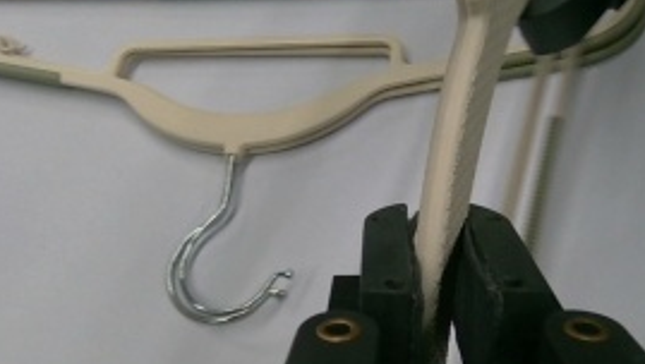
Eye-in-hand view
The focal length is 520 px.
1. I want to know how far the spot seen at <27, 290> is from the camera. (Unit: centimetres) Reply in plain English.
The spot seen at <27, 290> sits 23.4cm from the camera.
2. Say the depth of the point at <113, 343>. (Unit: centimetres) Reply in plain English.
The distance between the lens and the point at <113, 343> is 21.4cm.
3. Report the depth value at the point at <528, 85>. (Unit: centimetres) Reply in plain English.
The distance from the camera to the point at <528, 85> comes out to 24.8cm.
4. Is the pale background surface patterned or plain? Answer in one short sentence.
It looks plain, with no printed pattern.
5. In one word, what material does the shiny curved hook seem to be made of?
Metal
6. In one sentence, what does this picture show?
Beige clothes hangers lie on a pale surface while a black gripper holds a long beige piece between its jaws.
